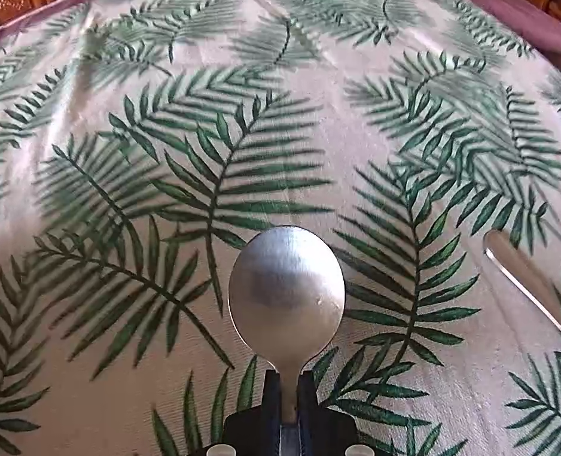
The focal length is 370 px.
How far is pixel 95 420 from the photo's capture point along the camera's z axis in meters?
0.120

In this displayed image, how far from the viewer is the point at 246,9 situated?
31.7cm

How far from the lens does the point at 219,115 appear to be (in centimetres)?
21.8

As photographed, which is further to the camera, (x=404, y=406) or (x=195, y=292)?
(x=195, y=292)

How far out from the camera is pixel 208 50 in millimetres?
268

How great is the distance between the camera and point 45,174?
19.6cm

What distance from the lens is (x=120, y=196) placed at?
0.602 feet

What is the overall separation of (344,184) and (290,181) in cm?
2.8

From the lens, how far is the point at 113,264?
16.0cm

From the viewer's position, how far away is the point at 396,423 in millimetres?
122

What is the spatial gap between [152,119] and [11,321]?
0.144 meters

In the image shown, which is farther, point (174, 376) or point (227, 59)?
point (227, 59)

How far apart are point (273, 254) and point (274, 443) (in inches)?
3.04

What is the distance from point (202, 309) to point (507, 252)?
155 mm

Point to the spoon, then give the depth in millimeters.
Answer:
[286, 291], 137 millimeters

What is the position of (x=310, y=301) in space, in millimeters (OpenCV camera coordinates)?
(11, 27, 136)

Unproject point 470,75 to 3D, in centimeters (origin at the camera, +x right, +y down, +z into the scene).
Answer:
(15.8, -13.8, 26.7)
